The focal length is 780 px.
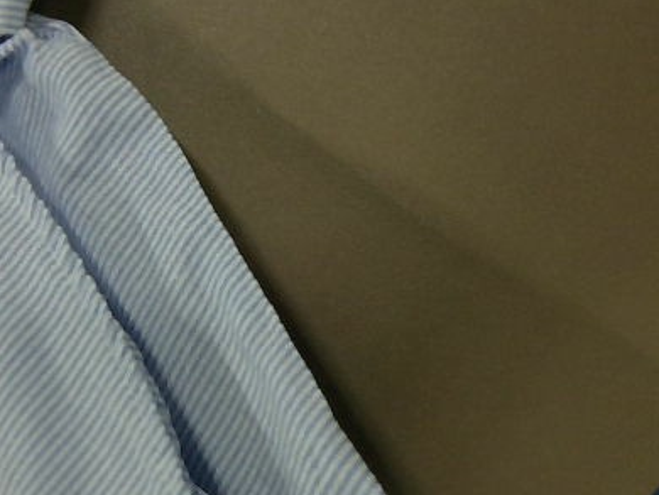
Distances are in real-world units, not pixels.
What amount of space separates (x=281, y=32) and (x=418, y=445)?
122mm

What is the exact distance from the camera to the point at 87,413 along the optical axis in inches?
7.86

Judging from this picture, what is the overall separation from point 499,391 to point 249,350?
6.7 centimetres

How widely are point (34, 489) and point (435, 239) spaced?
125 millimetres

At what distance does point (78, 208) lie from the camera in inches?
8.50

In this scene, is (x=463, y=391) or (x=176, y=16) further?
(x=176, y=16)

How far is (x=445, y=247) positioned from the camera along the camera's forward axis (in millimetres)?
213

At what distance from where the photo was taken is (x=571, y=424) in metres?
0.204

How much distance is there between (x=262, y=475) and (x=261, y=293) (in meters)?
0.046

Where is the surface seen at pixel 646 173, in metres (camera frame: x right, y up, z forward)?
(0.082, 0.019, 0.206)

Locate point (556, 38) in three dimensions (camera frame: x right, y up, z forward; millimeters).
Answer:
(61, 56, 213)

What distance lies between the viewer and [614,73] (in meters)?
0.210

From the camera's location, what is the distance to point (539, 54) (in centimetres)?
21.3

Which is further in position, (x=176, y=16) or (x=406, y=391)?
(x=176, y=16)

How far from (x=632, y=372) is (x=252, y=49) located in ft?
0.448

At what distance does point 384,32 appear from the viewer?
0.725 feet

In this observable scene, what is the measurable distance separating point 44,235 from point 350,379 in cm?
9.2

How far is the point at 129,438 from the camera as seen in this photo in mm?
196

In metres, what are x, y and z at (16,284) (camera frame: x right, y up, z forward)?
(-0.084, -0.010, 0.208)

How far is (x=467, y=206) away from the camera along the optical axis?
0.213m

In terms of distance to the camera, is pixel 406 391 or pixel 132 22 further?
pixel 132 22
